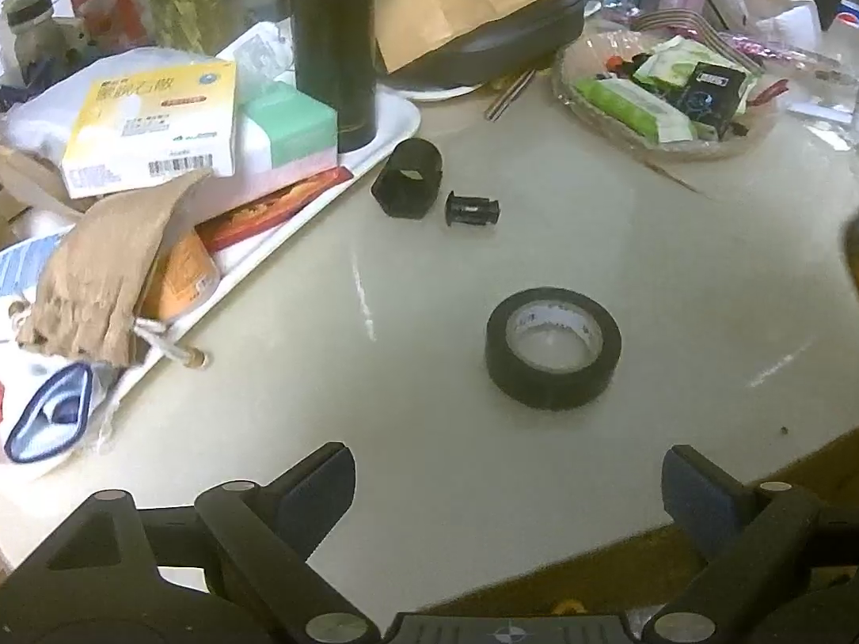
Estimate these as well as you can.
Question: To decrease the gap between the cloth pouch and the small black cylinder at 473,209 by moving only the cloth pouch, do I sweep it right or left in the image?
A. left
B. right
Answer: B

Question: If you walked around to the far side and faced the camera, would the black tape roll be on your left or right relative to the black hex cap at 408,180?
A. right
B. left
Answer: B

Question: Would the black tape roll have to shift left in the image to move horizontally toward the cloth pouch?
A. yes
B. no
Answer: A

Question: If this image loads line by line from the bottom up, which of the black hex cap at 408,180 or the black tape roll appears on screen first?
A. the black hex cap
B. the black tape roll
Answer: B

